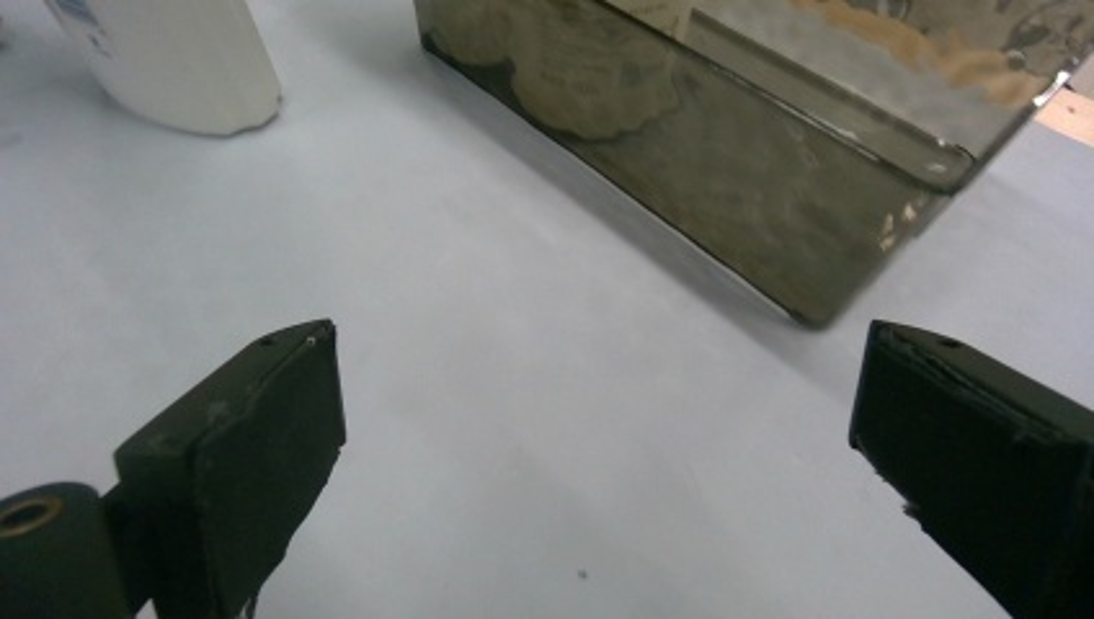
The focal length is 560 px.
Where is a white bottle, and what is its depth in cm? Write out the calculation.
Pixel: (166, 60)
Edges: (89, 68), (274, 68)
Size in pixels = 274 - 89 = 185 px
True size ≈ 7.9 cm
Depth = focal length * true size / size in pixels = 560 * 7.9 / 185 = 23.9 cm
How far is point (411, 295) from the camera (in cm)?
21.8
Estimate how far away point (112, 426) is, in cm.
18.6
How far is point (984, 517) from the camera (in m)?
0.065
